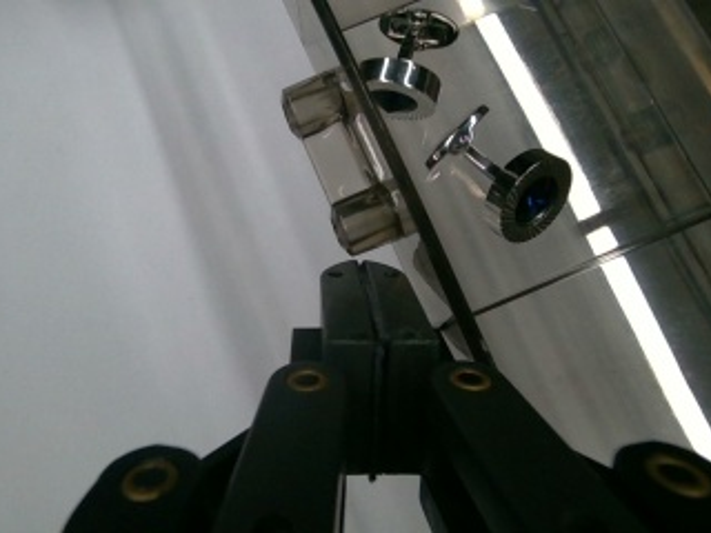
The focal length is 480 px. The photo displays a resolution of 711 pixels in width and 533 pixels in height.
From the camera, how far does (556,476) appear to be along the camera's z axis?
0.174 feet

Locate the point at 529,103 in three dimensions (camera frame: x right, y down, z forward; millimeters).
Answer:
(65, -61, 185)

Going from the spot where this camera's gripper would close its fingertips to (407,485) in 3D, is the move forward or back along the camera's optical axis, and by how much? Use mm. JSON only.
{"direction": "forward", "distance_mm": 46}

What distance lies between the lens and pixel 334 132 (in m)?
0.091

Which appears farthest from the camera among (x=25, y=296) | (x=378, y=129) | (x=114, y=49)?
(x=114, y=49)

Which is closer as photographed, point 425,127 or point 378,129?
point 378,129

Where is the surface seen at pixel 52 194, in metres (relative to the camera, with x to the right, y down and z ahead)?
(-0.110, -0.026, 0.166)

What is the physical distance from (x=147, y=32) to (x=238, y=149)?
0.203 ft

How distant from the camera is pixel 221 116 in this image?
0.177 metres

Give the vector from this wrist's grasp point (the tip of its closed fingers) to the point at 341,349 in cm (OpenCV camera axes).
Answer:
(-0.3, 0.7, -3.5)

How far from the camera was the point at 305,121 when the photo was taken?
90mm

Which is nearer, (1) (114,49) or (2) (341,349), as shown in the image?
(2) (341,349)

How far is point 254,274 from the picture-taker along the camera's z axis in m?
0.167

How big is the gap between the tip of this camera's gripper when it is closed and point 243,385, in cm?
6.9

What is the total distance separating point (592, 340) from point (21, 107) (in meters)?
0.223

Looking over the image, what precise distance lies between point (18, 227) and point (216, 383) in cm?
9.1

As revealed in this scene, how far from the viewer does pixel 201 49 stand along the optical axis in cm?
18.2

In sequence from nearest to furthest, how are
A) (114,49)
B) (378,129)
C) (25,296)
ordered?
1. (378,129)
2. (25,296)
3. (114,49)

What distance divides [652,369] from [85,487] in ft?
0.631

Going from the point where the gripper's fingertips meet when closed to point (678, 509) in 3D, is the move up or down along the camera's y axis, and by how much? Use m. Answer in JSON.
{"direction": "down", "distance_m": 0.018}

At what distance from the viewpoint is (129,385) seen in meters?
0.156

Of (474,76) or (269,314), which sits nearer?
(269,314)

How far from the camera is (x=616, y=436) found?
166 mm

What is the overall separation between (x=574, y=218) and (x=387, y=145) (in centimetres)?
12.7

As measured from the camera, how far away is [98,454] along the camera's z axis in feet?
0.498

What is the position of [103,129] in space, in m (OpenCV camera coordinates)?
(-0.094, -0.051, 0.172)

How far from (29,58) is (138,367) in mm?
127
